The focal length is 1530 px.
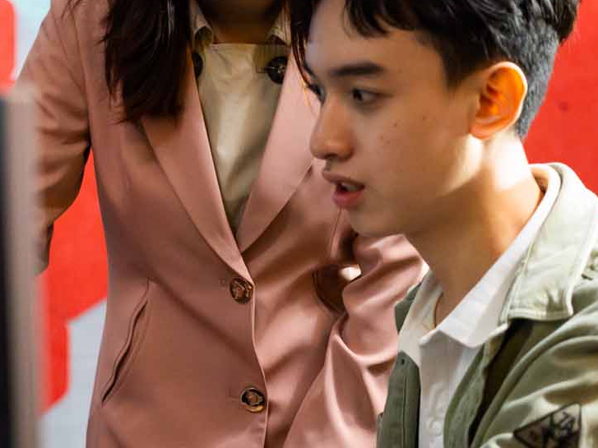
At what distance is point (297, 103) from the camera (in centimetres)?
166

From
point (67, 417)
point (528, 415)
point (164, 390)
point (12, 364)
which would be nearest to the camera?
point (12, 364)

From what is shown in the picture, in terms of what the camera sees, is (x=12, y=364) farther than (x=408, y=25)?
No

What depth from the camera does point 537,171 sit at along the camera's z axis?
1316mm

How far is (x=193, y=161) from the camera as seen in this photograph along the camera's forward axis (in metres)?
1.64

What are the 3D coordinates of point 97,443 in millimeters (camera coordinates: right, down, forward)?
(-223, 244, 1697)

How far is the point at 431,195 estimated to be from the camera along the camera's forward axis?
48.8 inches

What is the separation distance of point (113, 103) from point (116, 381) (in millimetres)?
306

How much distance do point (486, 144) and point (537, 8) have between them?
0.13 metres

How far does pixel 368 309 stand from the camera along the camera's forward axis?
64.2 inches

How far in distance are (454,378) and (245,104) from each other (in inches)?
20.5

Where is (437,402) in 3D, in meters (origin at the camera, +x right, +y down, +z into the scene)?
(0.11, 0.15, 1.30)

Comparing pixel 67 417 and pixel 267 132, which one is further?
pixel 67 417

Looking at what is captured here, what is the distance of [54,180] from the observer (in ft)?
5.66

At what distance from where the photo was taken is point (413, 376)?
1334 mm

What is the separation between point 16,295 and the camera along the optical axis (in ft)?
1.87

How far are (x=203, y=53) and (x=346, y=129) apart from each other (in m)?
0.50

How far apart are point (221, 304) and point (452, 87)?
1.60 ft

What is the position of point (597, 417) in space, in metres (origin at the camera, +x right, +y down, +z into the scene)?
(0.20, 0.13, 1.08)

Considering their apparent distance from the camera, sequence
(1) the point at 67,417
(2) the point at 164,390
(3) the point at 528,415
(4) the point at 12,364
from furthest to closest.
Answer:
(1) the point at 67,417 → (2) the point at 164,390 → (3) the point at 528,415 → (4) the point at 12,364

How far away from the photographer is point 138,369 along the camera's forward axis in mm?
1668

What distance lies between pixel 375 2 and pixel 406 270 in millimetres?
483

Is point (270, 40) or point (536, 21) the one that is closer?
point (536, 21)
